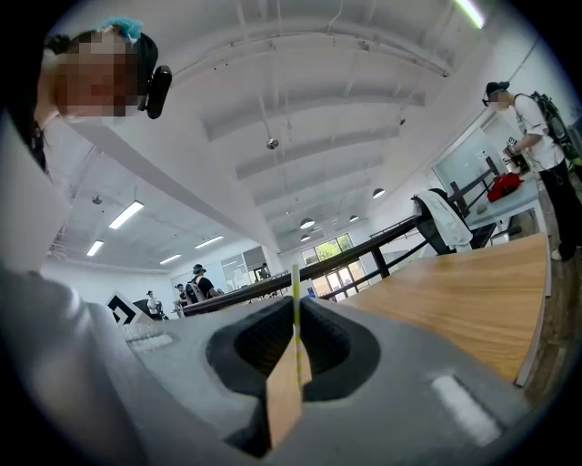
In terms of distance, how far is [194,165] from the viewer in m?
1.482

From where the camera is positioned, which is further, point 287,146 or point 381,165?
point 381,165

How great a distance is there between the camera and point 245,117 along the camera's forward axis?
2.050 metres

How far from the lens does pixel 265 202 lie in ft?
15.706

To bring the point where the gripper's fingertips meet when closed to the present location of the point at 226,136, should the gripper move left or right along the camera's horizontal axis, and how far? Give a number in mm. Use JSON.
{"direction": "left", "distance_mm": 1302}

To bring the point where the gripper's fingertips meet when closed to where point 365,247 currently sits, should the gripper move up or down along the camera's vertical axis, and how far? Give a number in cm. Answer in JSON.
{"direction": "down", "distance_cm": 7.2}

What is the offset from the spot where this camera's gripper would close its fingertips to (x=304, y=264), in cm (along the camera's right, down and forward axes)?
(43.0, 146.9, 580.3)

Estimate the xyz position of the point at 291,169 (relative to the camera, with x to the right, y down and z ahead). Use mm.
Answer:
(-90, -1753, 3846)

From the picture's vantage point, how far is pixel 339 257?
2.990 feet

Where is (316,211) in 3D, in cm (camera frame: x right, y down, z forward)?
(102.3, -85.8, 647.6)

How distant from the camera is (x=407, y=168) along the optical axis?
385.6 centimetres

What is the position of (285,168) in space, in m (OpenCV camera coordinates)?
(-0.269, -1.733, 3.735)

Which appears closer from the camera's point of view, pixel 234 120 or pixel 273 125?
pixel 234 120

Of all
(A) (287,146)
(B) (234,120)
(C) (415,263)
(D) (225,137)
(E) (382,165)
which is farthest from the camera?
(E) (382,165)

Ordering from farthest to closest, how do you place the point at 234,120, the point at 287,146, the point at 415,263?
1. the point at 287,146
2. the point at 234,120
3. the point at 415,263

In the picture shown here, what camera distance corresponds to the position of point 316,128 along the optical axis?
9.560ft

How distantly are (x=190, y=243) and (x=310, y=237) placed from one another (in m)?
5.140

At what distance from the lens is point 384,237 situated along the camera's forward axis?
3.071 ft

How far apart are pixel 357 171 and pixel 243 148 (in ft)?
14.357

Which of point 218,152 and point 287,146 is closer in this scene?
point 218,152

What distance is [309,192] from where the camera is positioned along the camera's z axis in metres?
5.233

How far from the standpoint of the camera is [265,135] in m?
2.627

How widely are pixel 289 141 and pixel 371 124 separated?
8.312 feet

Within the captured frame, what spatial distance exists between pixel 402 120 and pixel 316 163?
2.575 metres

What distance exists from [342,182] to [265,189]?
3196 mm

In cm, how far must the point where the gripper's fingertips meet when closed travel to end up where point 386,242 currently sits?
109.2

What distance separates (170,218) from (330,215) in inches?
244.43
